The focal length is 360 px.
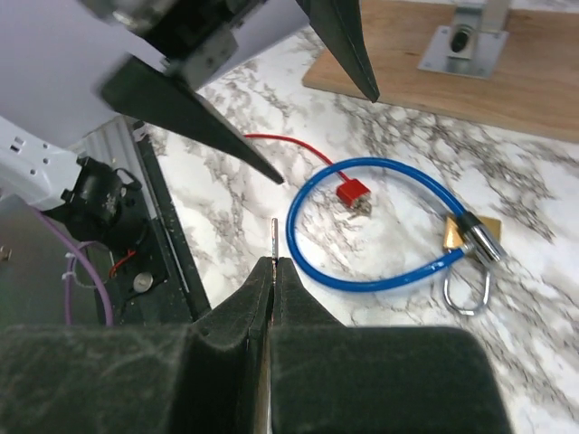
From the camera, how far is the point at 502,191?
0.423 m

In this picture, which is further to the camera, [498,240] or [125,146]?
[125,146]

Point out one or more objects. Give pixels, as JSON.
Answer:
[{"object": "key", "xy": [274, 236]}]

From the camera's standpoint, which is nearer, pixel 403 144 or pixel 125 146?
pixel 403 144

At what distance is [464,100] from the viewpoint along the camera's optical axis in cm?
48.3

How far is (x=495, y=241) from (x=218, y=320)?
14.11 inches

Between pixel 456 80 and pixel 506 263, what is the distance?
27.3 cm

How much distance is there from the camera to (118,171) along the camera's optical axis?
612 mm

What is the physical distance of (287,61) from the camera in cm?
64.0

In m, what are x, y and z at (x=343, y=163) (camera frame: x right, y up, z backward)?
(0.069, 0.075, -0.476)

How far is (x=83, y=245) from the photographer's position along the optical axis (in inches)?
21.85

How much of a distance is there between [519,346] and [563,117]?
0.288m

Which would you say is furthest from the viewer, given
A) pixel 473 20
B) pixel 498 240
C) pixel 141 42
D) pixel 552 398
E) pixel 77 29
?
pixel 141 42

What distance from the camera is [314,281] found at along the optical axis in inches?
17.01

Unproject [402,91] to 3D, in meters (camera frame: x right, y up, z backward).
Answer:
(0.162, 0.187, -0.520)

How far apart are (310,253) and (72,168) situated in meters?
0.299

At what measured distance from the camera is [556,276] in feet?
1.197

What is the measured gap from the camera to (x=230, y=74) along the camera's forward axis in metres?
0.667
